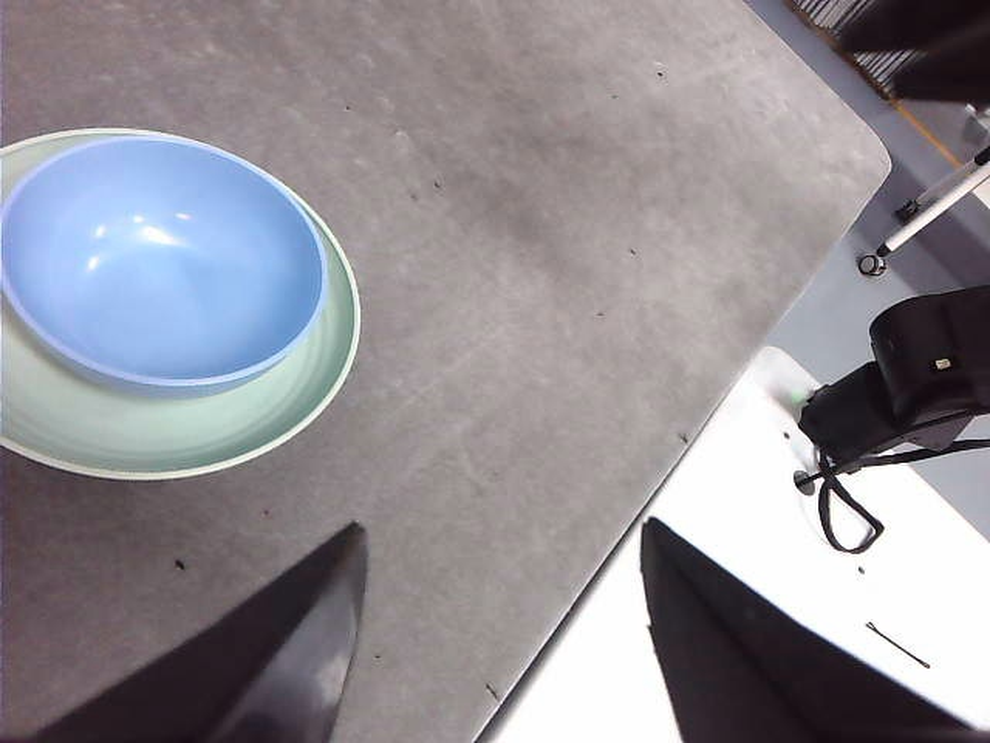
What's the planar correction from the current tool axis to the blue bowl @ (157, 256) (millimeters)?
179 millimetres left / 0 millimetres up
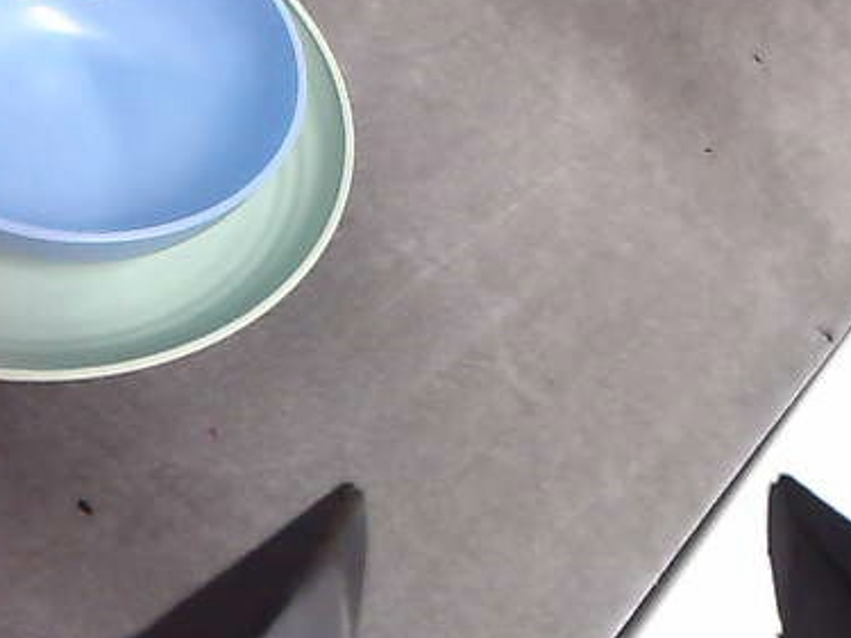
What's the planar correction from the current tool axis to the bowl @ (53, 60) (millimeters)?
178 millimetres left / 12 millimetres up
